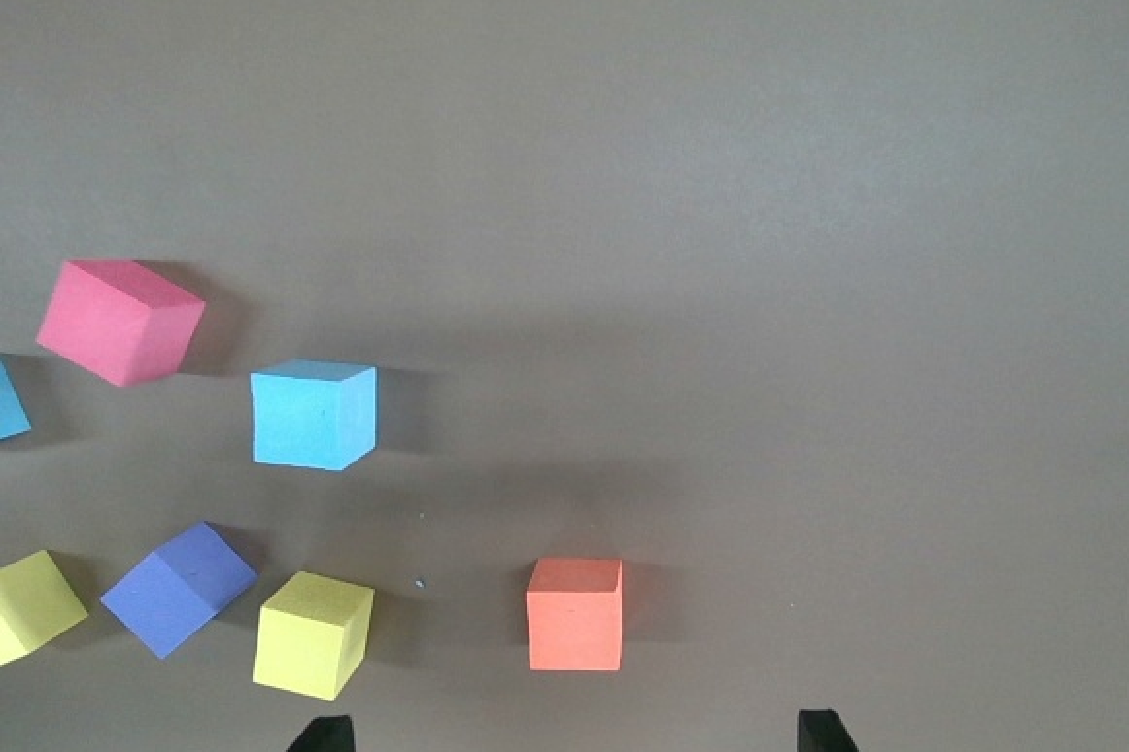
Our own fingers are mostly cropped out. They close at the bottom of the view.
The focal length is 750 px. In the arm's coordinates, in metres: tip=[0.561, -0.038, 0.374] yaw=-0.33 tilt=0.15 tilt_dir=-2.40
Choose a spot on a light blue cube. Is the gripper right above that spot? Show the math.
Light blue cube: at (313, 405)
Spot straight below the gripper: (644, 405)
Gap right in the picture ~ -0.209 m
Gap up in the picture ~ 0.011 m
Picture right, in the arm's axes = (cos(yaw), sin(yaw)) = (cos(-0.33), sin(-0.33)) = (0.946, -0.324)
Picture up, in the arm's axes = (-sin(yaw), cos(yaw)) = (0.324, 0.946)
Move = gap right * picture right + gap up * picture up = -0.209 * (0.946, -0.324) + 0.011 * (0.324, 0.946) = (-0.194, 0.078) m
Target = tip + move = (0.561, -0.038) + (-0.194, 0.078) = (0.367, 0.040) m
Length of the move = sqrt((-0.194)**2 + 0.078**2) = 0.209 m
Lined up (within 0.02 m)? 0.209 >= 0.02, so no
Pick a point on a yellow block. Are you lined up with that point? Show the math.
Yellow block: at (313, 624)
Spot straight below the gripper: (644, 405)
Gap right in the picture ~ -0.227 m
Gap up in the picture ~ -0.144 m
Picture right, in the arm's axes = (cos(yaw), sin(yaw)) = (cos(-0.33), sin(-0.33)) = (0.946, -0.324)
Picture up, in the arm's axes = (-sin(yaw), cos(yaw)) = (0.324, 0.946)
Move = gap right * picture right + gap up * picture up = -0.227 * (0.946, -0.324) + (-0.144) * (0.324, 0.946) = (-0.261, -0.063) m
Target = tip + move = (0.561, -0.038) + (-0.261, -0.063) = (0.300, -0.101) m
Length of the move = sqrt((-0.261)**2 + (-0.063)**2) = 0.268 m
Lined up (within 0.02 m)? 0.268 >= 0.02, so no
